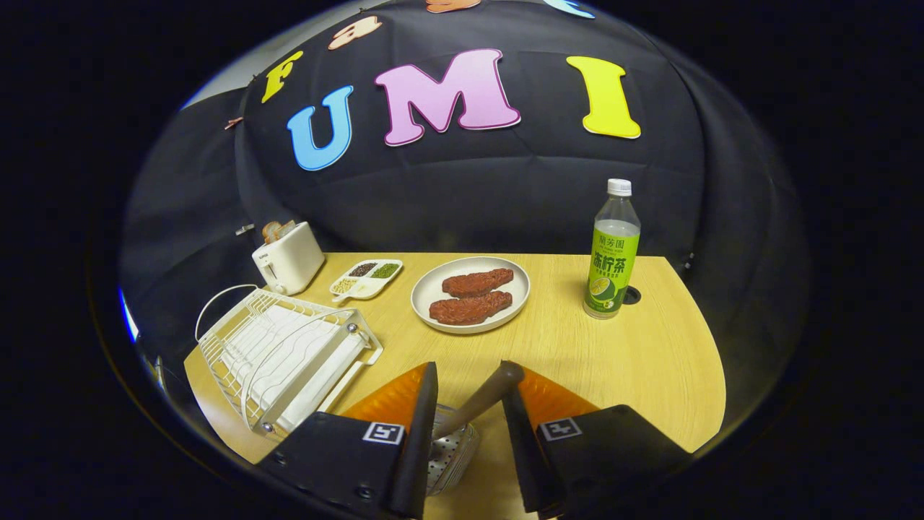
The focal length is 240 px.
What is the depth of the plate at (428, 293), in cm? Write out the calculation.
Physical size ~ 19.5 cm
Edge pixels: (411, 295), (528, 295)
Apparent size = 528 - 411 = 117 px
Depth = focal length * physical size / apparent size = 240 * 19.5 / 117 = 40.0 cm
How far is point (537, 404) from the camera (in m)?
0.09
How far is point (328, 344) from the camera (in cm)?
23.2
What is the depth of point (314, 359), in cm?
20.8
